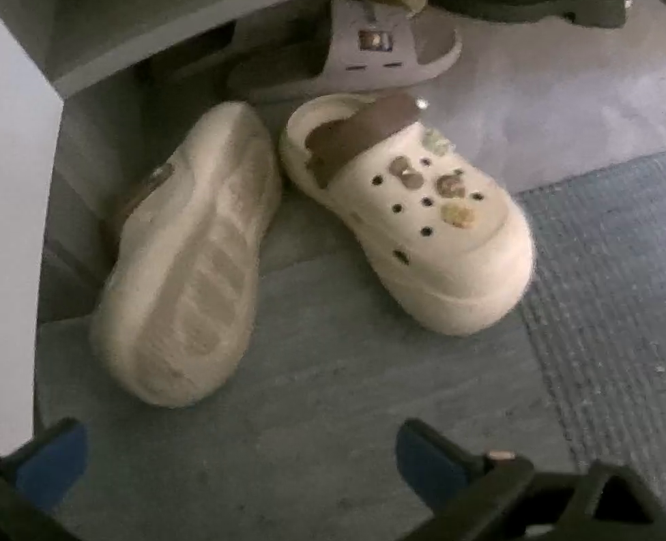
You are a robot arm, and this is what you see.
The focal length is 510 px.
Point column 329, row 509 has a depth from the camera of 280 millimetres.
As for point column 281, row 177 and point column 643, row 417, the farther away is point column 281, row 177.
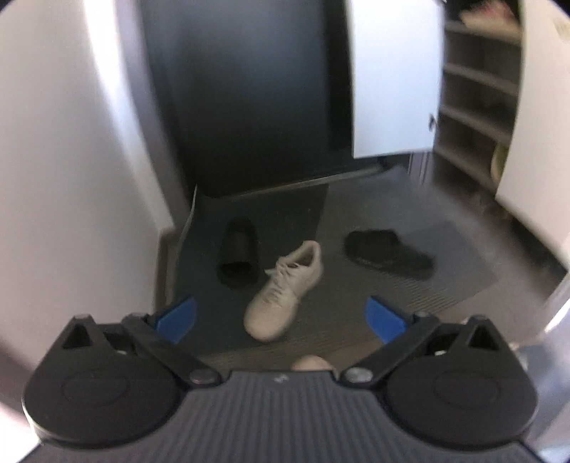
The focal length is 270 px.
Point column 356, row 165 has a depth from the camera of 1117 millimetres.
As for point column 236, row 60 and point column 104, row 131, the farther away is point column 236, row 60.
